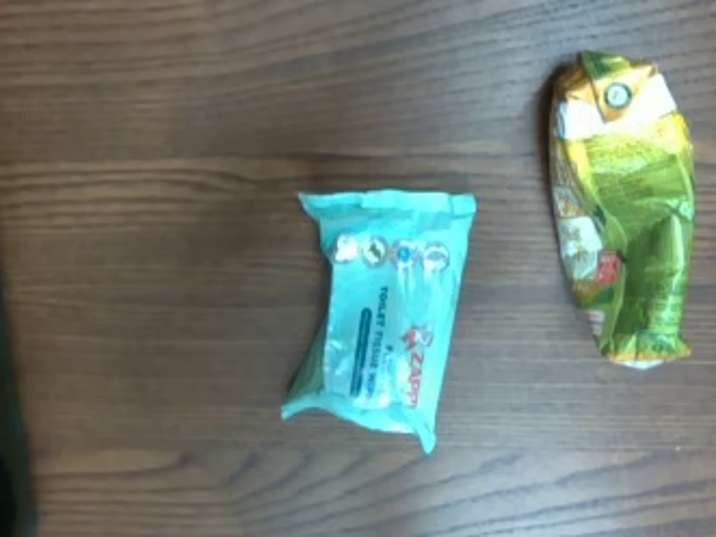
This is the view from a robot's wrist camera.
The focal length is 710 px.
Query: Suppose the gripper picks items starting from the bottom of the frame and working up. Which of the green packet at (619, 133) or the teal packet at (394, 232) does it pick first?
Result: the teal packet
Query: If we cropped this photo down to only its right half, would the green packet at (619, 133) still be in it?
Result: yes
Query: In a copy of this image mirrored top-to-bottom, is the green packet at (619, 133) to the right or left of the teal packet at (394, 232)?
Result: right
